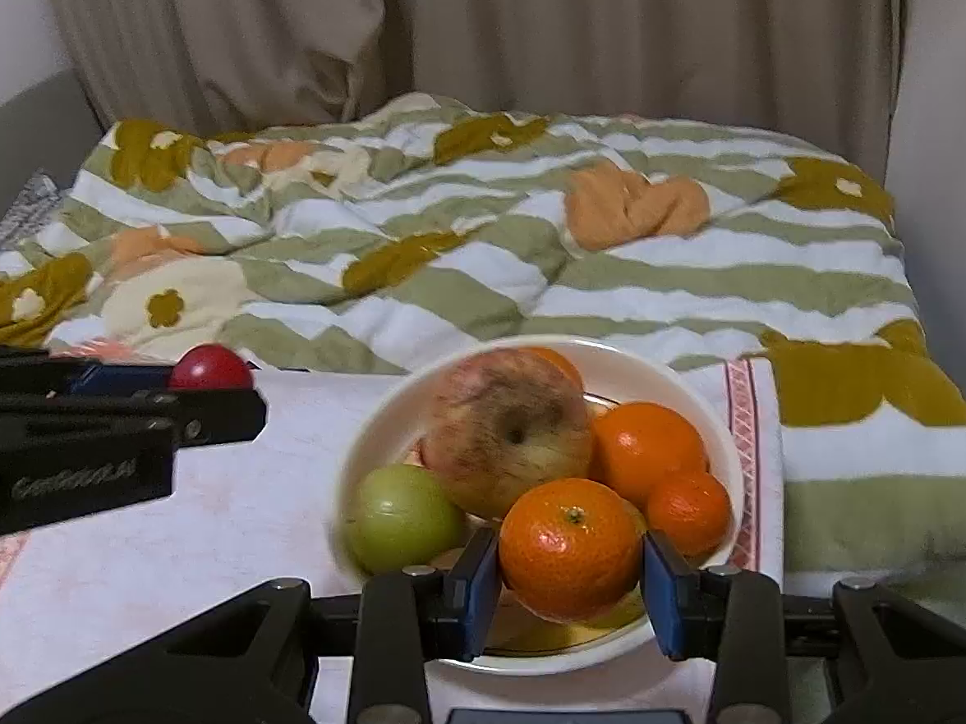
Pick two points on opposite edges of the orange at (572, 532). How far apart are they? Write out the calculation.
True size ≈ 3.3 cm
Opposite edges: (556, 622), (582, 479)
Size in the image = sqrt((582 - 556)^2 + (622 - 479)^2) = 145 px
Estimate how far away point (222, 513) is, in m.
0.319
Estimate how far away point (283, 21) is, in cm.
111.9
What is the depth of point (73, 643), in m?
0.250
